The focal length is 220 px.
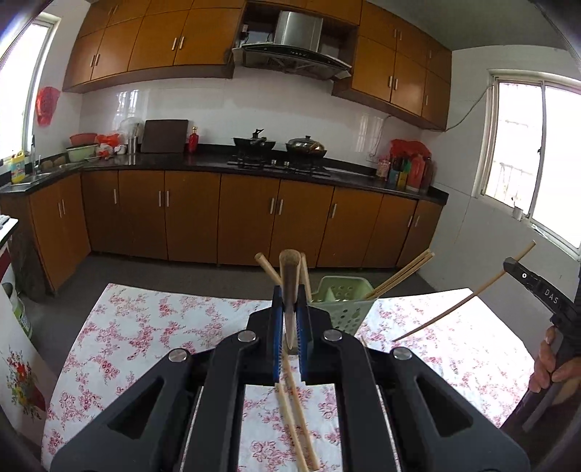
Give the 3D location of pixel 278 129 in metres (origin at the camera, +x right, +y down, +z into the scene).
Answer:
(-0.096, -0.885, 1.722)

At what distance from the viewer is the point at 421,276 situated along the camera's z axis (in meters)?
1.940

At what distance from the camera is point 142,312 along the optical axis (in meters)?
0.366

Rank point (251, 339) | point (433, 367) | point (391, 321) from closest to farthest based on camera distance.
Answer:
point (251, 339) → point (433, 367) → point (391, 321)

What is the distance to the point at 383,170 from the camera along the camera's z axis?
193.2 cm

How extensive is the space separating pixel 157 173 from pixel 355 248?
4.966 ft

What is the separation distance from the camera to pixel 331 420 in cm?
25.0

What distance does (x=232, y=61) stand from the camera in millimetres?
1231

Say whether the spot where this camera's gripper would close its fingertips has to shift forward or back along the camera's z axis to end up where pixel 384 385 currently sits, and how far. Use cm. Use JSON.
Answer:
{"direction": "back", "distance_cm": 6.8}

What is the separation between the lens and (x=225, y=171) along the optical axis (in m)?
1.277

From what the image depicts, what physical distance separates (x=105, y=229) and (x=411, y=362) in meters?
1.845

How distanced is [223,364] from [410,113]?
2095 millimetres

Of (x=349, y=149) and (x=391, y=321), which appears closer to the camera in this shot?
(x=391, y=321)

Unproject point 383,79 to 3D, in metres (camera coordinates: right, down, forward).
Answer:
(0.732, -1.228, 1.328)

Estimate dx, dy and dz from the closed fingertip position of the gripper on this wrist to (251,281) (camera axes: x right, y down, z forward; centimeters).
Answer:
(-26.4, 28.4, 139.0)

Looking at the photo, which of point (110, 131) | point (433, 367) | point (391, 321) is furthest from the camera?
point (110, 131)

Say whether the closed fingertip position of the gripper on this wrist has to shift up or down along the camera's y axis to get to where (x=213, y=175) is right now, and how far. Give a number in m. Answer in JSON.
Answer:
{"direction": "up", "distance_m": 0.403}

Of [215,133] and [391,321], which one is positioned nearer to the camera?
[391,321]

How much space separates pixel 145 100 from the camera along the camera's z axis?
136.7 cm

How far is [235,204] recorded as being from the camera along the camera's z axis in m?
1.376

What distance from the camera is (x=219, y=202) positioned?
4.435ft

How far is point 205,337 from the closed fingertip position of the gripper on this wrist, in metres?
0.318

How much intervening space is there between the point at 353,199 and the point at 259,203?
0.651 meters

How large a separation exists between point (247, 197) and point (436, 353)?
49.83 inches

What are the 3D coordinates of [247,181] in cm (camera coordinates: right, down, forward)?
(-26.1, -33.2, 132.9)

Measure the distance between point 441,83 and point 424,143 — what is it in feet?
2.338
